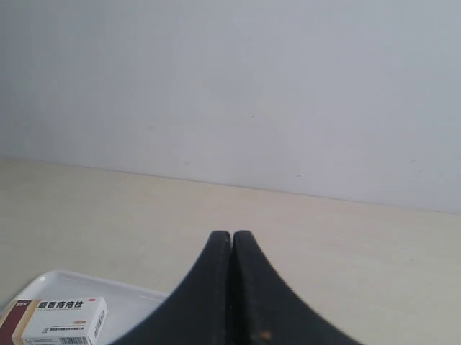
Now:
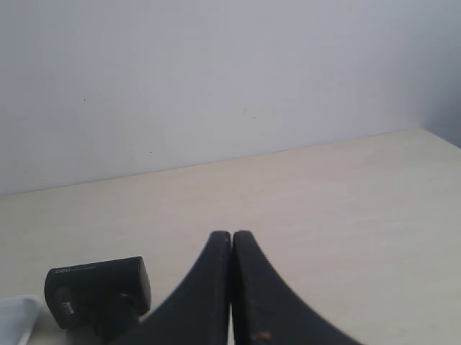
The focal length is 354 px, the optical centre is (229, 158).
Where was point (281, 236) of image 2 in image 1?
[430, 331]
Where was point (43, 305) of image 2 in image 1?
hidden
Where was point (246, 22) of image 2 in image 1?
[450, 78]
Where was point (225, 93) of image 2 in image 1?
[399, 142]
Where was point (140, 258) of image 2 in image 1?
hidden
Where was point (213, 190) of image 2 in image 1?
[360, 241]
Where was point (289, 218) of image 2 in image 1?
[443, 311]
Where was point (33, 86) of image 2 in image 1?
[218, 100]
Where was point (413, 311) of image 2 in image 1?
out of view
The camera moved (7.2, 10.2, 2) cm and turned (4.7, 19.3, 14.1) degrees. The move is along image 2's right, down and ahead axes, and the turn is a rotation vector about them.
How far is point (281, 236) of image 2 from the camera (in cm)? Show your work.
In image 1: (430, 331)
Lens distortion: small
With the camera's turn undone = (430, 331) rotated by (-4.7, -19.3, -14.1) degrees = (333, 306)
Disparity in y = 306 - 236 = 70 px
Pixels from centre = 306 - 158 = 148 px
Depth = (focal length * move down - pixels from centre * move ahead) / disparity = (354 * 10.2 - 148 * 2) / 70 = (3610.8 - 296) / 70 = 3314.8 / 70 = 47.4 cm
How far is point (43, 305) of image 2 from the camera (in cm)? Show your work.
In image 1: hidden, so can't triangulate
Estimated depth ≈ 41.0 cm
